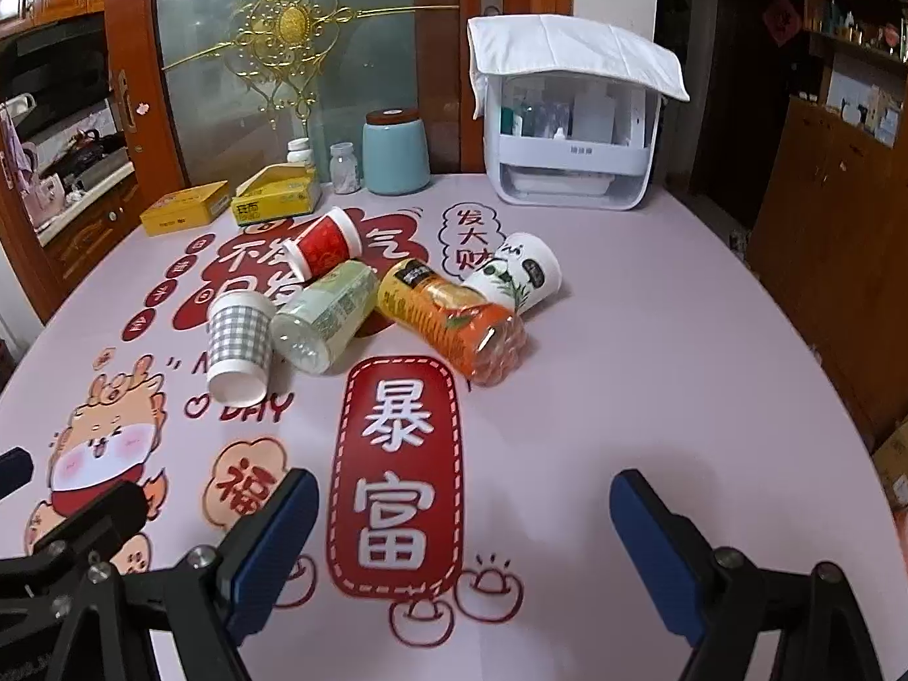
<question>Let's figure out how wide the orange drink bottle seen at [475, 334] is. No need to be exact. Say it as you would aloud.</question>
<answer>Six centimetres</answer>
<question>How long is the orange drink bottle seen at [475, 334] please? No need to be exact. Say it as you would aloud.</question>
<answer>Fourteen centimetres</answer>
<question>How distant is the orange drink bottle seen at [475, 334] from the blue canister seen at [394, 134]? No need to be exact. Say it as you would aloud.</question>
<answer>Forty-three centimetres</answer>
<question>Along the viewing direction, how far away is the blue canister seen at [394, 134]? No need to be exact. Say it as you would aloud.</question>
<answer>Fifty-five centimetres</answer>
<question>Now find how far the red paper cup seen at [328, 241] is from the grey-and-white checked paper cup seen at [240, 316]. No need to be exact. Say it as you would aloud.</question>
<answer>Fifteen centimetres</answer>
